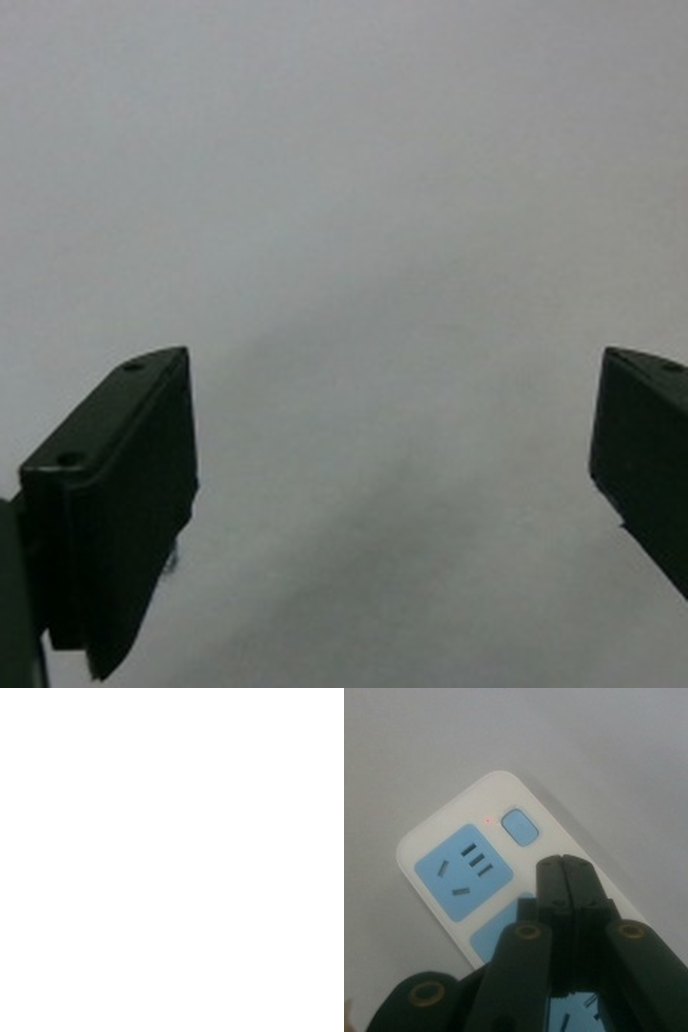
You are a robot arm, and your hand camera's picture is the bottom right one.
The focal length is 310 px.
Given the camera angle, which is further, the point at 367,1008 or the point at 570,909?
the point at 367,1008

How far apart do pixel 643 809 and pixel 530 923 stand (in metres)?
0.126

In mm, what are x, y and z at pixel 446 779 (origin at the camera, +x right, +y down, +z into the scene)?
(-40, -47, 185)

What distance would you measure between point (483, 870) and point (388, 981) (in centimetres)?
7.9

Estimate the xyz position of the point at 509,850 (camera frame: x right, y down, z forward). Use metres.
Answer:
(-0.003, -0.004, 0.143)

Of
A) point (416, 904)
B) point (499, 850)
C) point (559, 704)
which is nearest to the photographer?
point (499, 850)

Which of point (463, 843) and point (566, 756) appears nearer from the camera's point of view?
point (463, 843)

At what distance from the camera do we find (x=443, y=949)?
0.164 metres

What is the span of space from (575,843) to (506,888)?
0.123ft

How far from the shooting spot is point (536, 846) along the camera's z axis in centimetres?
14.3

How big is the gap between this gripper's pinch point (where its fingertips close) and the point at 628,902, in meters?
0.033

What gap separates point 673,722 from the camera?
18.3cm

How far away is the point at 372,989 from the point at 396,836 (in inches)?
3.20

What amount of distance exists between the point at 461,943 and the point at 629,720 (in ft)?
0.528

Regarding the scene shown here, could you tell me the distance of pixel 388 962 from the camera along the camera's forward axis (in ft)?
0.539

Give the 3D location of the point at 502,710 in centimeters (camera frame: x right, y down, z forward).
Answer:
(-0.8, -9.2, 19.2)

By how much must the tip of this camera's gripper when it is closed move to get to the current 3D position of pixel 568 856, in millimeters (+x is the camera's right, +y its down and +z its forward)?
(6, -8, 13)

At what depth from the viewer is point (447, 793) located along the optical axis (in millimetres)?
183

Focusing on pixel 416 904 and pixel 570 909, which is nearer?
pixel 570 909

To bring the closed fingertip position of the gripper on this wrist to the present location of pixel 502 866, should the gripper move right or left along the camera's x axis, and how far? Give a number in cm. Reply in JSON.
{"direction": "left", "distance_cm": 2.1}

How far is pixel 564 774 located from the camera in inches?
7.11

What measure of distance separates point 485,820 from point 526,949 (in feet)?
0.296

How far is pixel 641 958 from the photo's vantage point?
0.062 meters

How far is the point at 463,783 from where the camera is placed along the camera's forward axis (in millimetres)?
184

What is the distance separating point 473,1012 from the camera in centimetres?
5.1

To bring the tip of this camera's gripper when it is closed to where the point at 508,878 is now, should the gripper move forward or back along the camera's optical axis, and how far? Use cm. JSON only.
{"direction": "forward", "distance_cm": 2.9}

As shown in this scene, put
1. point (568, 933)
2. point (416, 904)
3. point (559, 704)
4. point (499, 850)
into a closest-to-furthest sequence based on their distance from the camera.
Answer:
point (568, 933), point (499, 850), point (416, 904), point (559, 704)
